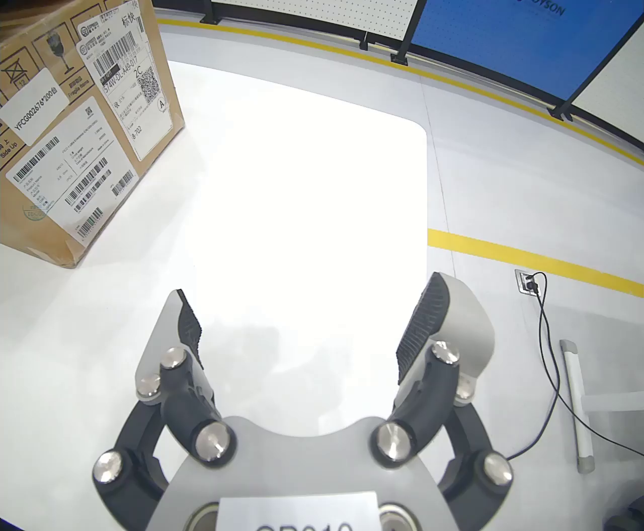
> Distance from camera: which is greater, the white paper labels @ (96, 171) or point (548, 191)?
Point (548, 191).
> Distance from camera: which is greater, point (179, 243) or point (334, 144)?
Point (334, 144).
> Distance from camera: which is greater, point (342, 226) or point (335, 372)?
Point (342, 226).
> Tell me the distance from the viewpoint to point (339, 233). Roughly is fine.
28 cm.
> Please compute the straight-line distance between the white paper labels @ (96, 171) and point (548, 191). Roughly is fine.
196 cm.
> Where along the depth axis is point (86, 40), counting from the camera? Roughly is fine.
16 cm.
> What is the Euclidean distance between point (334, 144) and point (86, 40)? Roughly is fine.
27 cm.
